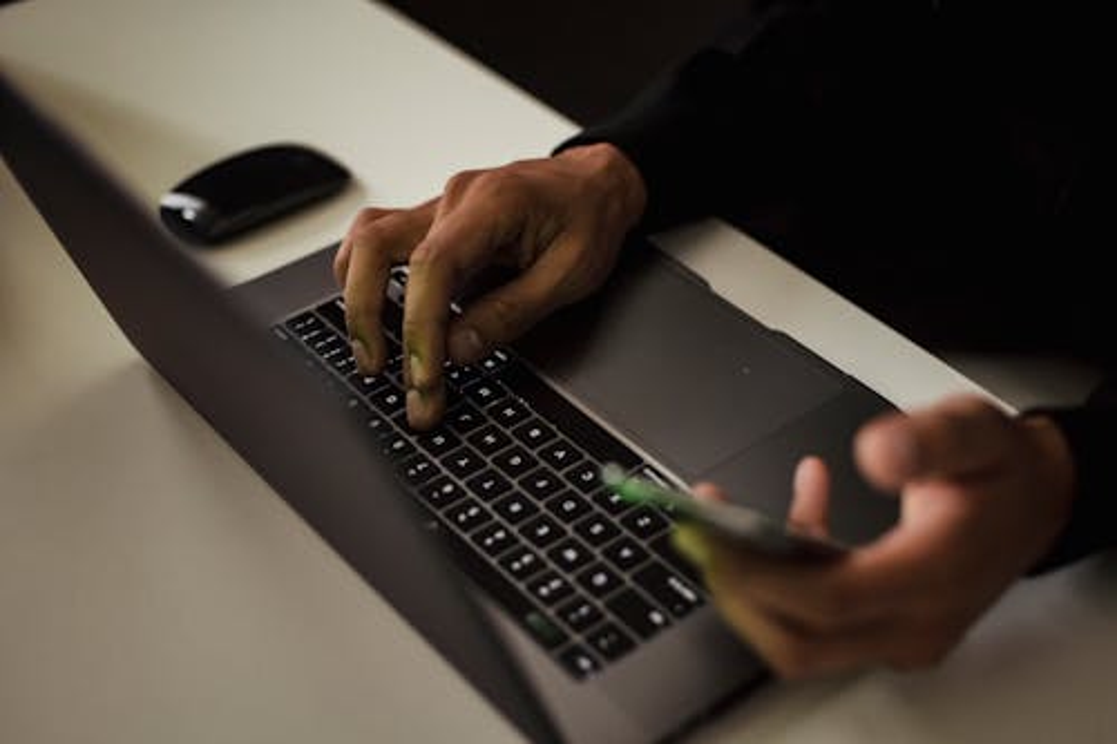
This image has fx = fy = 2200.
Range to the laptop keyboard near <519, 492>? 103 centimetres.
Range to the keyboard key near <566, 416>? 108 centimetres.
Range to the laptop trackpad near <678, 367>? 111 centimetres.
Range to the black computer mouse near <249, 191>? 124 centimetres.
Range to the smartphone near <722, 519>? 86 centimetres.
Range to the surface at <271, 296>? 117 centimetres.
